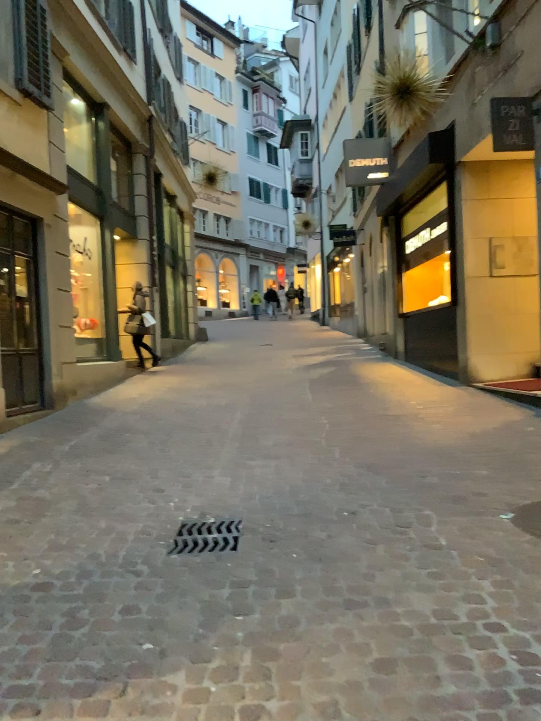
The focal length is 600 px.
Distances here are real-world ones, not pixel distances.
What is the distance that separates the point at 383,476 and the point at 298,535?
1142 mm

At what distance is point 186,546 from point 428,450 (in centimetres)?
230

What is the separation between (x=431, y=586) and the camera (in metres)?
2.60

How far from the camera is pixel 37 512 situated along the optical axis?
3721 millimetres

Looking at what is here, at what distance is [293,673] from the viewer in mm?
2057

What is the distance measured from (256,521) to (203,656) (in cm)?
129

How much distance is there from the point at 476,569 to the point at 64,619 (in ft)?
5.91

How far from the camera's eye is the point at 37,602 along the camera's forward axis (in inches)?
102

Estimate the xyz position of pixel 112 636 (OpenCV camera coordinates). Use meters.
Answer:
(-0.60, 1.09, 2.31)

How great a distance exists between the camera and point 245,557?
9.75 feet

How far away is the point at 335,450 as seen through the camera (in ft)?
16.0

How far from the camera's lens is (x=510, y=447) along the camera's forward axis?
4.57 metres

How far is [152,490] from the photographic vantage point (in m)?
4.07

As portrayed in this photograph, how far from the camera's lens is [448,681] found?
77.4 inches

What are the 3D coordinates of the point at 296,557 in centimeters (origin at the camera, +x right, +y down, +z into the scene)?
(13, 101, 294)

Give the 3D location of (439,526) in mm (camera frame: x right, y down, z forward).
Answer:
(917, 937, 3232)
